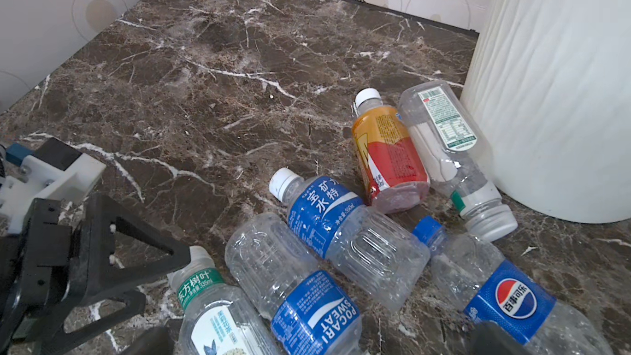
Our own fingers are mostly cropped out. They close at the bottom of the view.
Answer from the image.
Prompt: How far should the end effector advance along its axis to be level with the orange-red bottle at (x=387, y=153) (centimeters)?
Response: The orange-red bottle at (x=387, y=153) is 20.9 centimeters ahead.

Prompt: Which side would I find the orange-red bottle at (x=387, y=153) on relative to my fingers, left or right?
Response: My answer: right.

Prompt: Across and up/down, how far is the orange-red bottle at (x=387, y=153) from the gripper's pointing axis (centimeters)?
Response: Move the gripper 6.7 centimeters to the right and 3.9 centimeters down.

